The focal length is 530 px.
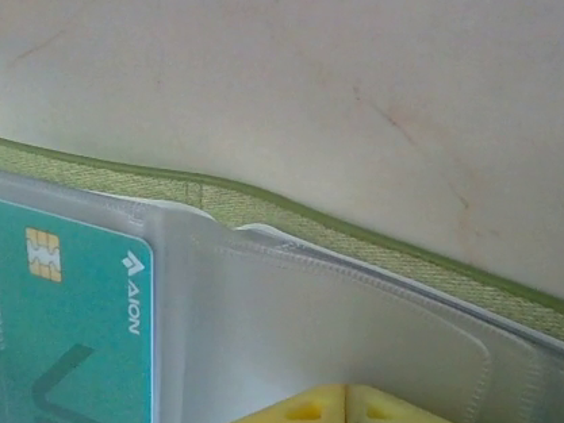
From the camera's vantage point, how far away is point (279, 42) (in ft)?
0.301

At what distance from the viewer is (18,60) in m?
0.148

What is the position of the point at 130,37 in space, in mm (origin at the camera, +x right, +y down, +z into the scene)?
(-32, -37, 117)

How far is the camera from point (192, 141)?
0.112m

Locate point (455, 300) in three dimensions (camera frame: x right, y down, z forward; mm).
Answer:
(26, 14, 78)

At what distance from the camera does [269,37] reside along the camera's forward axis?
0.093m

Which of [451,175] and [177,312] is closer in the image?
[451,175]

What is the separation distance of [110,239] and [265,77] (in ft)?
0.144

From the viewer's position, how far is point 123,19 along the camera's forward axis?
0.383 feet

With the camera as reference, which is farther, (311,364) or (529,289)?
(311,364)

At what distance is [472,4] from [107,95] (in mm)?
87

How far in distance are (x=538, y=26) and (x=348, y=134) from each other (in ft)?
0.108

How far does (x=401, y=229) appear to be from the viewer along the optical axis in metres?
0.085

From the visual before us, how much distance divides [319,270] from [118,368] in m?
0.052

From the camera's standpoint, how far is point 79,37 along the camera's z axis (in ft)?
0.421

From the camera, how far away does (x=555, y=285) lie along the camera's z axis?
0.232 feet

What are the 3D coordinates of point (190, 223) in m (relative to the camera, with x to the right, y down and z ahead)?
(-0.017, 0.002, 0.103)

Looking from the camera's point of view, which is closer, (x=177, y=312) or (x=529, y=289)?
(x=529, y=289)

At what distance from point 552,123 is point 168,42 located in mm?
76

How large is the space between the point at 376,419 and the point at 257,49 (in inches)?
2.55

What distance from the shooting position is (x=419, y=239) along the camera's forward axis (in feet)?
0.273
